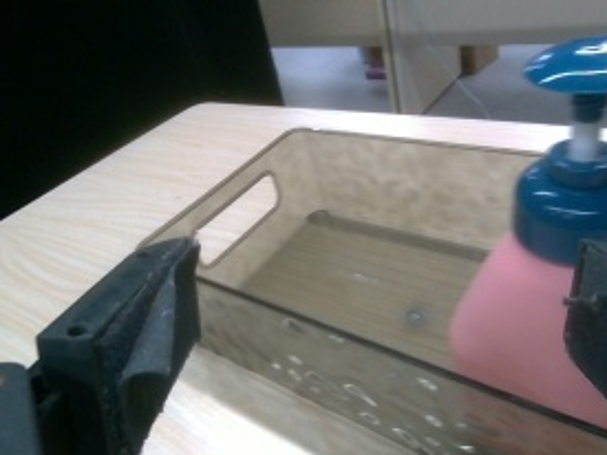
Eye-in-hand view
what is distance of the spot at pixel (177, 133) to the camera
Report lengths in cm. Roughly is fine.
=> approx. 63 centimeters
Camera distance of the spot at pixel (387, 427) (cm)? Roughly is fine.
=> approx. 22 centimeters
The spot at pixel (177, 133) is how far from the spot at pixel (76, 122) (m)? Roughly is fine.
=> approx. 0.72 meters
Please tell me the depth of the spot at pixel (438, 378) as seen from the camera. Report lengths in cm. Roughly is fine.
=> approx. 17 centimeters
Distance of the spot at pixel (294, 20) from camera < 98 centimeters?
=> nope
